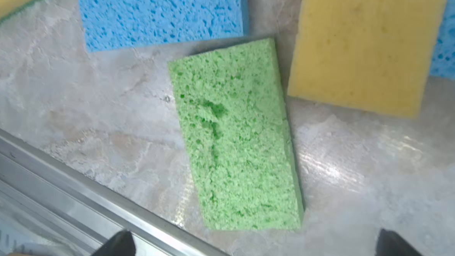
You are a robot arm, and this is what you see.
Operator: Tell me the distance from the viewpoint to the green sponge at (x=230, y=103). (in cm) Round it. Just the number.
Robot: 17
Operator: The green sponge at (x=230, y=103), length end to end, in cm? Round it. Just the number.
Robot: 12
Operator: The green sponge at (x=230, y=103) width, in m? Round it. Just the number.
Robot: 0.07
